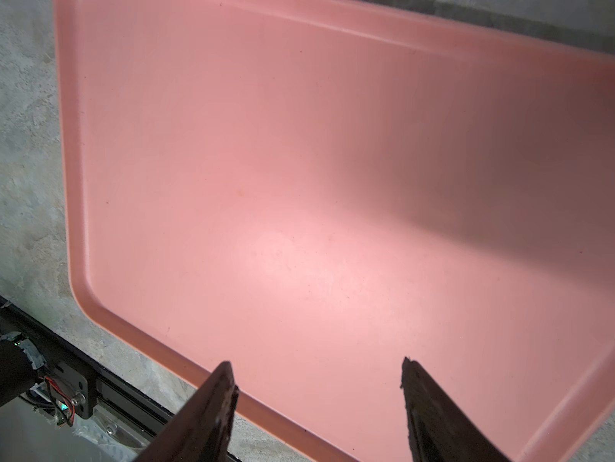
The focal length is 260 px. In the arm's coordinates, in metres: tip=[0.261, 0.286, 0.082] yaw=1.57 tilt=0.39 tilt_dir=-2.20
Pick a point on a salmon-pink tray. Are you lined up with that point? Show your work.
Salmon-pink tray: pixel (358, 185)
Spot straight below the gripper: (351, 285)
Gap right in the image: about 0.002 m
Gap up in the image: about 0.059 m
Image right, in the arm's axes = (cos(yaw), sin(yaw)) = (cos(1.57), sin(1.57)) = (0.001, 1.000)
Image up, in the arm's axes = (-sin(yaw), cos(yaw)) = (-1.000, 0.001)
Move = gap right * image right + gap up * image up = 0.002 * (0.001, 1.000) + 0.059 * (-1.000, 0.001) = (-0.059, 0.002) m
Target = tip + move = (0.261, 0.286) + (-0.059, 0.002) = (0.202, 0.288) m
Distance to move = sqrt((-0.059)^2 + 0.002^2) = 0.059 m
Lined up (within 0.02 m)? 0.059 >= 0.02, so no
